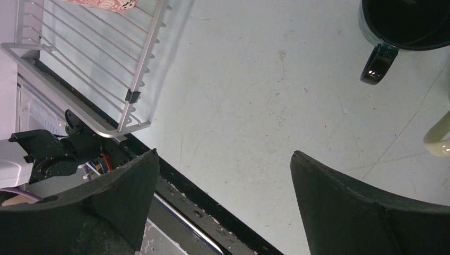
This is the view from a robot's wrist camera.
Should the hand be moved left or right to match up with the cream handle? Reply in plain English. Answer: Right for the cream handle.
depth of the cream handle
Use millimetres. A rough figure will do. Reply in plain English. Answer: Looks like 194 mm.
